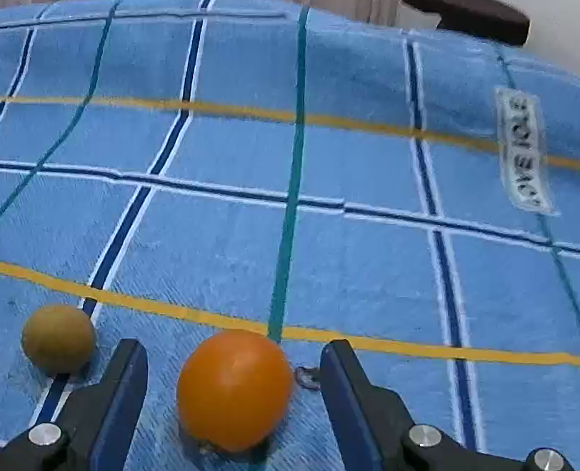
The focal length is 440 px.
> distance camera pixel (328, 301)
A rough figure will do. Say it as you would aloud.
eighteen centimetres
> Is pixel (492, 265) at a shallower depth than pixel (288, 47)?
yes
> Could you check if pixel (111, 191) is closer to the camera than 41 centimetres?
yes
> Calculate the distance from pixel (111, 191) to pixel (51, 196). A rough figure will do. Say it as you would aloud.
three centimetres
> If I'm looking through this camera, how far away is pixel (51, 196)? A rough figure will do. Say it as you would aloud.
twenty-one centimetres
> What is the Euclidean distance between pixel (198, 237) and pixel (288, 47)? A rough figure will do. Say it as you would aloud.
sixteen centimetres
